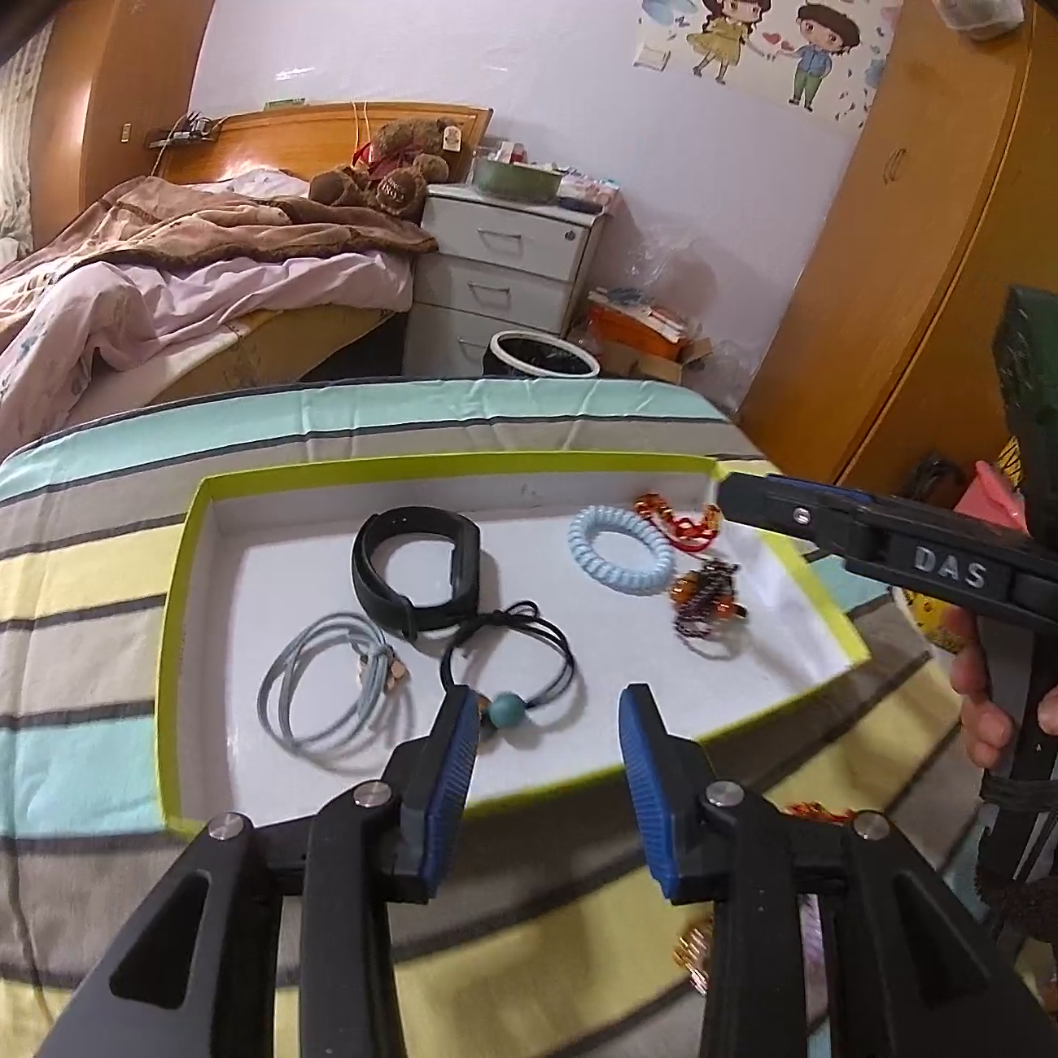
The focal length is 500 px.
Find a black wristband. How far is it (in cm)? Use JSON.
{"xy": [384, 604], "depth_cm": 17.8}
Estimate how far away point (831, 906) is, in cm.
6.1
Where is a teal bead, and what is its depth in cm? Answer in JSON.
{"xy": [506, 710], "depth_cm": 16.2}
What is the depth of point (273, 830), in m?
0.070
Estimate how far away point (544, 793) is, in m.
0.132
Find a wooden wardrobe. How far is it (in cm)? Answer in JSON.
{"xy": [904, 295], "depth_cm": 64.8}
